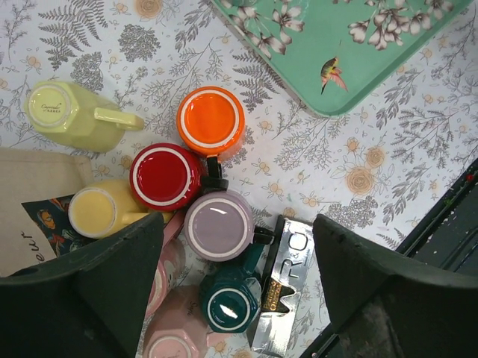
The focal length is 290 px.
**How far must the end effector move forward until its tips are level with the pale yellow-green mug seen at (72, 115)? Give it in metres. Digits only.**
0.182

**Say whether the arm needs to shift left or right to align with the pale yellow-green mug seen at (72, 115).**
left

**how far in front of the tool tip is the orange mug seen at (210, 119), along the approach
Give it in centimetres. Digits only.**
20.1

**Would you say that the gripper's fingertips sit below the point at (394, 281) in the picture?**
no

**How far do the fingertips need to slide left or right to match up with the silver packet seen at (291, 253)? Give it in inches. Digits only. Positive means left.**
-2.8

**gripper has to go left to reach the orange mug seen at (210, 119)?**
yes

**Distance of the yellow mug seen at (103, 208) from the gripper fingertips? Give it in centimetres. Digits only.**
23.5

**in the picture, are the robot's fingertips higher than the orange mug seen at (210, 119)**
no

